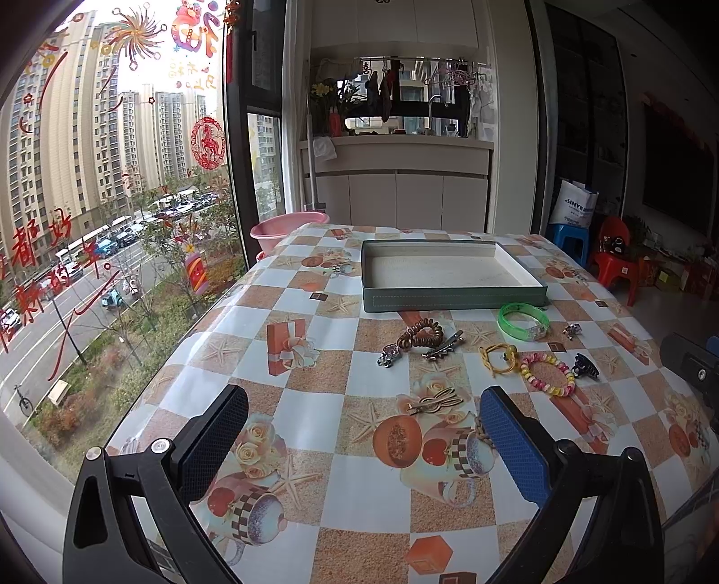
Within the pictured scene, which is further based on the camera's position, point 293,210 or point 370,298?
point 293,210

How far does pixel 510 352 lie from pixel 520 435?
246 millimetres

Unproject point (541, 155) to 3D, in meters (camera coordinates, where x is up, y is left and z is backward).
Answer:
(0.885, -1.041, -1.183)

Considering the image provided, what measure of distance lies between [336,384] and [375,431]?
68 mm

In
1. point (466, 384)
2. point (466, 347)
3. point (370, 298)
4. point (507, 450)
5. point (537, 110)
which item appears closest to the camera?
point (507, 450)

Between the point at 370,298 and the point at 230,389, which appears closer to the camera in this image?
the point at 230,389

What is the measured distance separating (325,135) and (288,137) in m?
0.23

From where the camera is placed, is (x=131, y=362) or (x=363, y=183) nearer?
(x=131, y=362)

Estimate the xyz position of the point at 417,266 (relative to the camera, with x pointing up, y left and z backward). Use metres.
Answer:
(0.076, -0.102, -0.505)

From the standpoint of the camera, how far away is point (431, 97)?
1594 mm

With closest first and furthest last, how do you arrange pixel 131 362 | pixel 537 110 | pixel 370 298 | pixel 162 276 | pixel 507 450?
pixel 507 450
pixel 370 298
pixel 131 362
pixel 162 276
pixel 537 110

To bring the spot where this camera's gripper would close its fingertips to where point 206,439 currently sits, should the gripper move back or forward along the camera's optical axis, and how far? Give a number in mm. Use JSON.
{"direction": "back", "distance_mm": 60}

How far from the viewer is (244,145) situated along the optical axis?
108.7cm

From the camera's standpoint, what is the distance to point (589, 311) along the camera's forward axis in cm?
35.3

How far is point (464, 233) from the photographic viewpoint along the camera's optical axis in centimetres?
69.4

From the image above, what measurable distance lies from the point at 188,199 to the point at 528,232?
1.81 meters

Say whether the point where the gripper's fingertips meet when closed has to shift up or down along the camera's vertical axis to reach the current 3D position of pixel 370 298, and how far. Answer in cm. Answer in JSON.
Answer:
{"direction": "up", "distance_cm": 4.6}

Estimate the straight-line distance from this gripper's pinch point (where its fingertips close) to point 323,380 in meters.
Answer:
0.15

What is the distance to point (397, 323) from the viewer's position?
360mm

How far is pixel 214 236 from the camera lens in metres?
1.09

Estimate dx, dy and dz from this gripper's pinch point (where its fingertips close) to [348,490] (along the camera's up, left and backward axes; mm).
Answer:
(-102, 10, -44)

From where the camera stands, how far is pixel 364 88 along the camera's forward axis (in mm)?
1521

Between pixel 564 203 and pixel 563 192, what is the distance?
0.244 feet

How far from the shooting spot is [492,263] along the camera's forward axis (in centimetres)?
52.1

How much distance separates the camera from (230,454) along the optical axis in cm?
19.3

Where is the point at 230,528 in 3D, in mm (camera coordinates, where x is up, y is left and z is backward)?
(-161, 96, -136)

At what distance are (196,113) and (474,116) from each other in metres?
1.73
